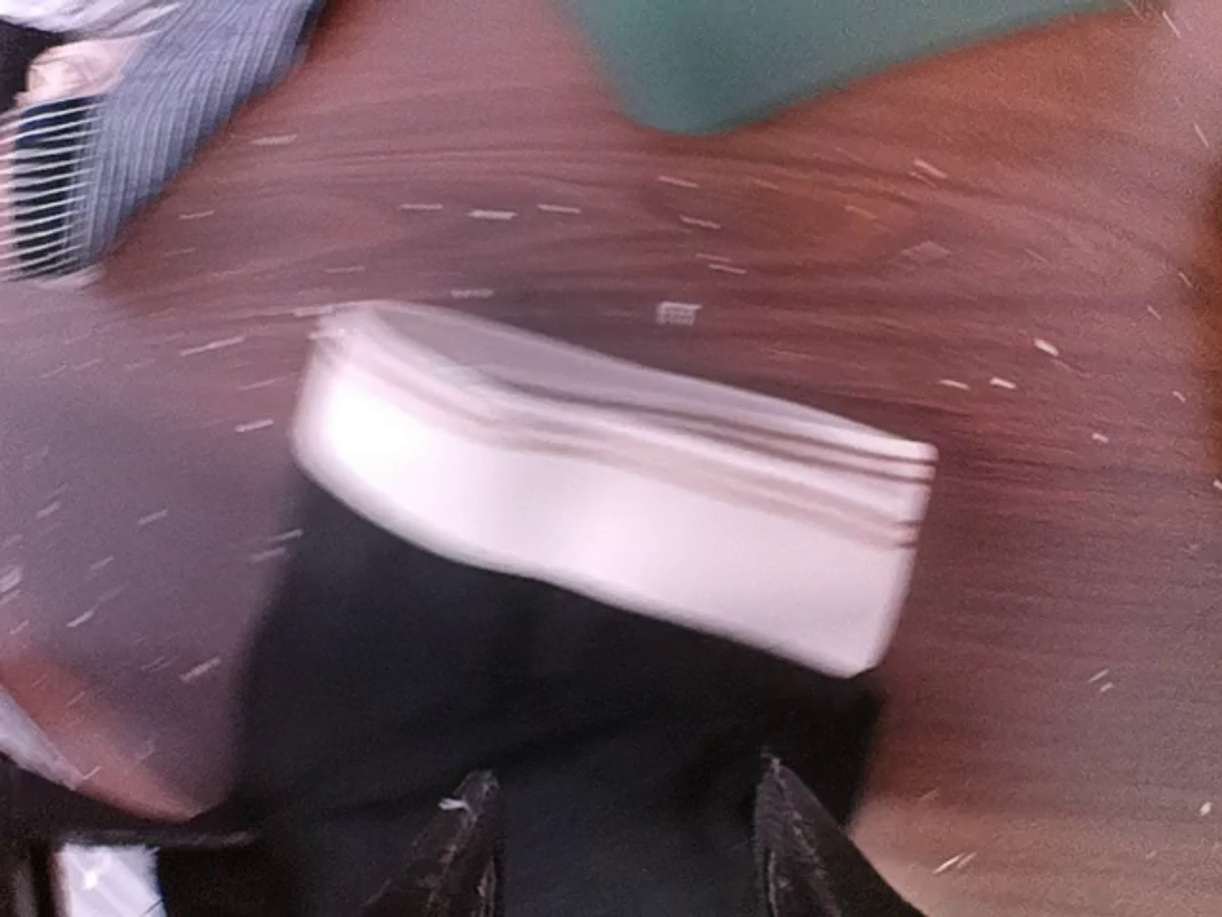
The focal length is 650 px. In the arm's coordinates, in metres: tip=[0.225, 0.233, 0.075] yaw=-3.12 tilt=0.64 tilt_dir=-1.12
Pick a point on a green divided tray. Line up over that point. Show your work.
Green divided tray: at (694, 65)
Spot straight below the gripper: (704, 715)
Gap right in the picture: about 0.008 m
Gap up in the picture: about 0.185 m
Picture right, in the arm's axes = (cos(yaw), sin(yaw)) = (cos(-3.12), sin(-3.12)) = (-1.000, -0.022)
Picture up, in the arm's axes = (-sin(yaw), cos(yaw)) = (0.022, -1.000)
Move = gap right * picture right + gap up * picture up = 0.008 * (-1.000, -0.022) + 0.185 * (0.022, -1.000) = (-0.004, -0.185) m
Target = tip + move = (0.225, 0.233) + (-0.004, -0.185) = (0.221, 0.048) m
Length of the move = sqrt((-0.004)^2 + (-0.185)^2) = 0.185 m
Lined up before moving (within 0.02 m)? 0.185 >= 0.02, so no
